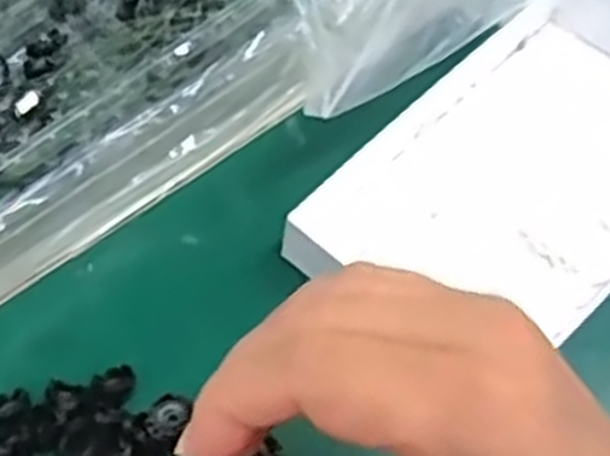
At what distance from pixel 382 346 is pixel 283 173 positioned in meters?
0.197

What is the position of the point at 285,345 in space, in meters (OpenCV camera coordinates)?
(-0.004, 0.026, 0.208)

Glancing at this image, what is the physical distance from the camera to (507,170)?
0.400 metres

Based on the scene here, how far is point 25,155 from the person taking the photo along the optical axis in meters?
0.339

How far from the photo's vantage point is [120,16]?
0.374 metres

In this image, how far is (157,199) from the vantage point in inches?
15.03

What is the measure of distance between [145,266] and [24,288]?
4.7 cm

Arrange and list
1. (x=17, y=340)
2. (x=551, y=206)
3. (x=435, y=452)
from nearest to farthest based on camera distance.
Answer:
(x=435, y=452) → (x=17, y=340) → (x=551, y=206)

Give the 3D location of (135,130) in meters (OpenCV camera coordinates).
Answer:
(-0.063, -0.036, 0.353)

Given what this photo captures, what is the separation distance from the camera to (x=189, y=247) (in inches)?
14.49

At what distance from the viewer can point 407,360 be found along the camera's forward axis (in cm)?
20.0

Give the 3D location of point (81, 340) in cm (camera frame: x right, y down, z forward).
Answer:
(-8.2, 4.1, 34.2)

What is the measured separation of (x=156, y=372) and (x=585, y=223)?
17.5cm

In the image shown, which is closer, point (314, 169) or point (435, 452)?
point (435, 452)

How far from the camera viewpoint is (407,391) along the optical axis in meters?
0.193

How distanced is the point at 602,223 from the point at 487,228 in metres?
0.043

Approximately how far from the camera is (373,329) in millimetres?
209

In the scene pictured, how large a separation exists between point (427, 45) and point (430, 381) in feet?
0.680

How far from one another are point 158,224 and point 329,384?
0.622 feet

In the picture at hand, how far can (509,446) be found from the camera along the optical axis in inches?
7.44

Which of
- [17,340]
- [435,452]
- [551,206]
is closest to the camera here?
[435,452]

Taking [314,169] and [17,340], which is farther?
[314,169]

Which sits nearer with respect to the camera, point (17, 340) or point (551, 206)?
point (17, 340)
